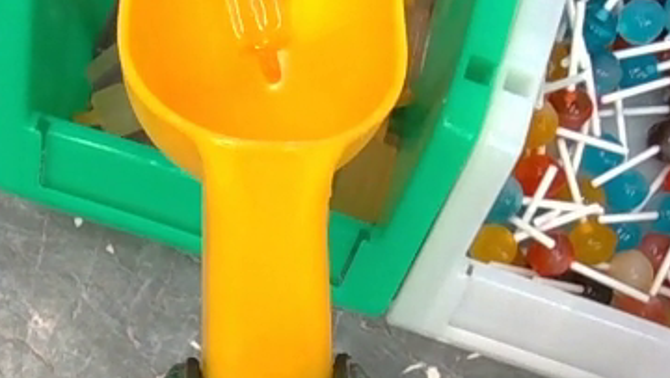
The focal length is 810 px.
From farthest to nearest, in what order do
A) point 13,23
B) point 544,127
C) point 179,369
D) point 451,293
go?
point 544,127
point 451,293
point 13,23
point 179,369

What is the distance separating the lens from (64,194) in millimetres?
223

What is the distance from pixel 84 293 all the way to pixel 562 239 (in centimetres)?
14.9

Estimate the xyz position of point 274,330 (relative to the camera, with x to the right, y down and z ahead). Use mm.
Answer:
(-10, 24, 134)

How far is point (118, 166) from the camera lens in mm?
217

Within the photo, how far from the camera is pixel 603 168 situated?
26.7 centimetres

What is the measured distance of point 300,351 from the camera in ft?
0.435

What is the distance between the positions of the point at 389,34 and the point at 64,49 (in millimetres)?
98

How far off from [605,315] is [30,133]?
16.3 centimetres

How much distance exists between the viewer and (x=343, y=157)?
0.153 metres

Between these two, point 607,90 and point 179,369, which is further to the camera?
point 607,90

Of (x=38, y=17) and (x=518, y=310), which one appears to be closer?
(x=38, y=17)

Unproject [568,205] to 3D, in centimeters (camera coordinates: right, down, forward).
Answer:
(7.1, 0.6, 25.3)

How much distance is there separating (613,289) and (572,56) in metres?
0.073

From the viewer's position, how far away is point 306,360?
13.2cm

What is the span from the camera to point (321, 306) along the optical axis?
0.138 metres

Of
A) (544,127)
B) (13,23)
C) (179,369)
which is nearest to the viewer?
(179,369)

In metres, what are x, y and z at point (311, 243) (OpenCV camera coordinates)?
(-0.004, 0.010, 0.142)

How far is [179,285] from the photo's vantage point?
25.4 centimetres

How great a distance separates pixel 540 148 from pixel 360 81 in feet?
0.341

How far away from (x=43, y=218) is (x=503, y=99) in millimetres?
147

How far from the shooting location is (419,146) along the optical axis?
213 millimetres

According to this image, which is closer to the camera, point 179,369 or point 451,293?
point 179,369
